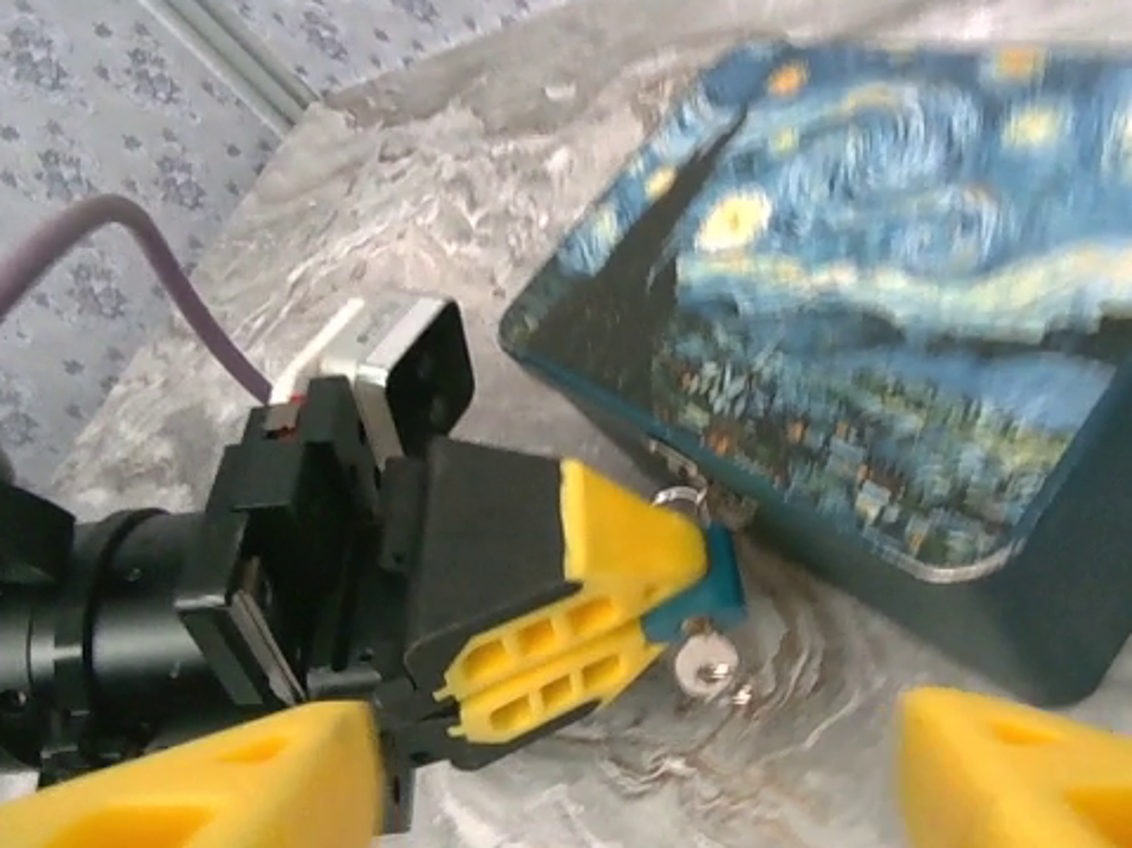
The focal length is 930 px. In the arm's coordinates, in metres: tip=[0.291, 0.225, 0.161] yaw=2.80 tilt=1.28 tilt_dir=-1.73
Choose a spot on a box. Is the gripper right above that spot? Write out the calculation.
Box: pixel (929, 296)
Spot straight below the gripper: below the image
Offset right in the image ~ 0.038 m
Offset up in the image ~ 0.110 m
Image right, in the arm's axes = (cos(yaw), sin(yaw)) = (cos(2.80), sin(2.80)) = (-0.942, 0.335)
Image up, in the arm's axes = (-sin(yaw), cos(yaw)) = (-0.335, -0.942)
Move = offset right * image right + offset up * image up = 0.038 * (-0.942, 0.335) + 0.110 * (-0.335, -0.942) = (-0.073, -0.091) m
Target = tip + move = (0.291, 0.225) + (-0.073, -0.091) = (0.218, 0.134) m
Length of the move = sqrt((-0.073)**2 + (-0.091)**2) = 0.117 m
Lined up (within 0.02 m)? 0.117 >= 0.02, so no
